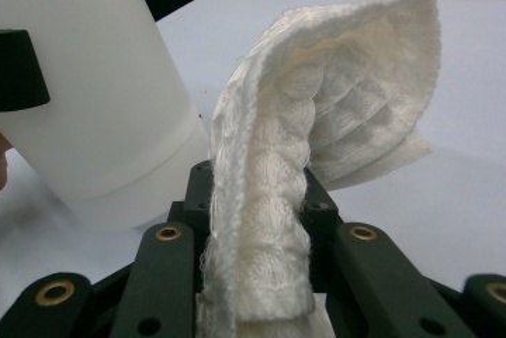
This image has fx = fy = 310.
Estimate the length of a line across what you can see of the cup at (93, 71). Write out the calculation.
Real size ≈ 7.5 cm
Opposite edges: (5, 135), (156, 27)
Size in the image = √((156 - 5)² + (135 - 27)²) = 186 px
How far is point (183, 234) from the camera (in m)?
0.071
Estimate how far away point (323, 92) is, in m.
0.100
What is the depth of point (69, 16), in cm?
9.8
